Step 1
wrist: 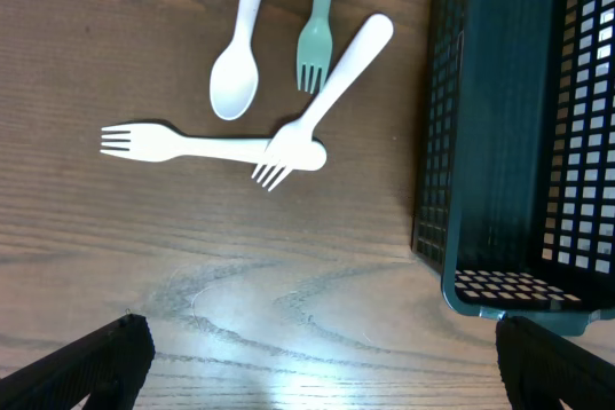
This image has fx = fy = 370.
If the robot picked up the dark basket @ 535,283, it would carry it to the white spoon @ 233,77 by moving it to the left in the frame.
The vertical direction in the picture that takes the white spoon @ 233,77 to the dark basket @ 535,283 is down.
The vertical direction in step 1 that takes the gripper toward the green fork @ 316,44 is up.
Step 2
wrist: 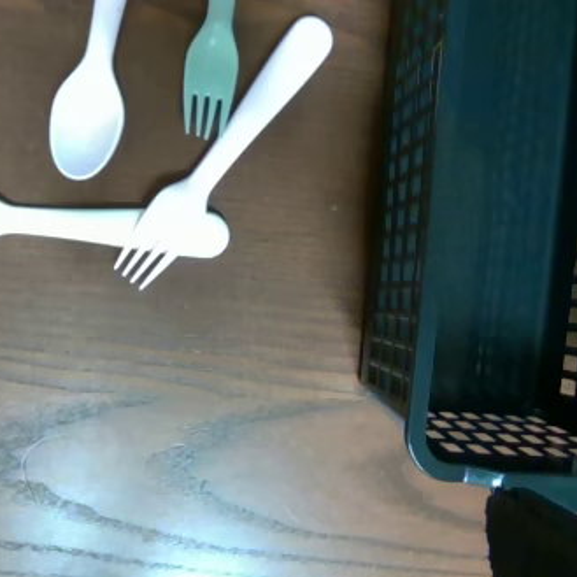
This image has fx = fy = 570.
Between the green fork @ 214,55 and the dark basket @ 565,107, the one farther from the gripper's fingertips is the dark basket.
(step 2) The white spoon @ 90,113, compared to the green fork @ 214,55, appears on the left side in the image.
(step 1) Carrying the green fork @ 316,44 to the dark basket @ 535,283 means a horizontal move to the right in the frame.
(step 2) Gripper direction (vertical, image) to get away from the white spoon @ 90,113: down.
